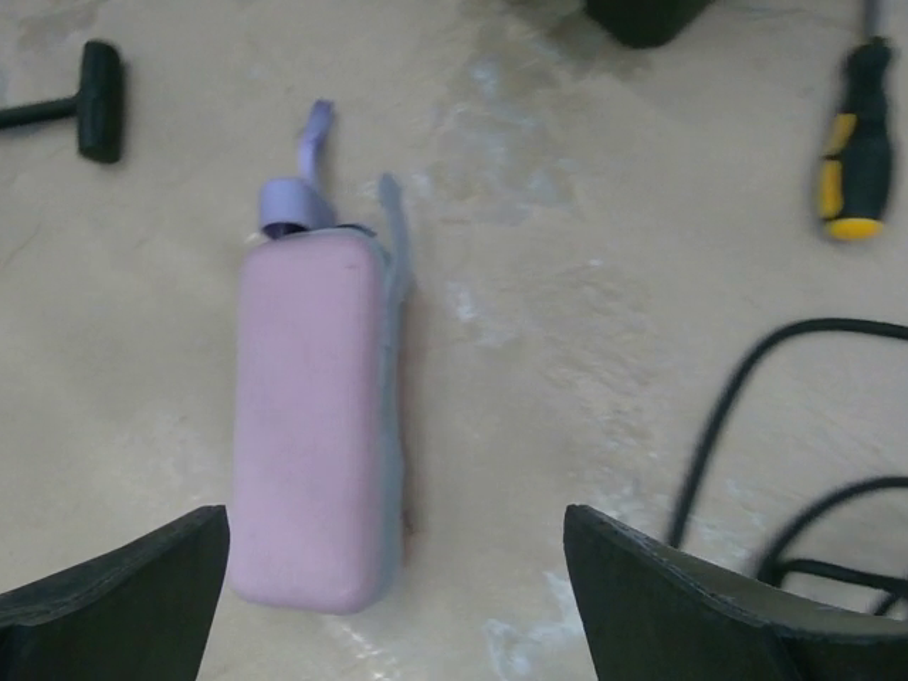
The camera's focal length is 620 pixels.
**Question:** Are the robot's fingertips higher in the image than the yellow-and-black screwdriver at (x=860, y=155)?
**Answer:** Nope.

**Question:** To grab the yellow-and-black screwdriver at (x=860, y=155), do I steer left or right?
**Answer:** Looks like right.

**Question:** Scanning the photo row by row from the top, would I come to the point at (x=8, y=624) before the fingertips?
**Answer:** Nope.

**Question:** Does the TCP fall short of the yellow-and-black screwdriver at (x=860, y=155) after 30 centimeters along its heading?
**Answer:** nope

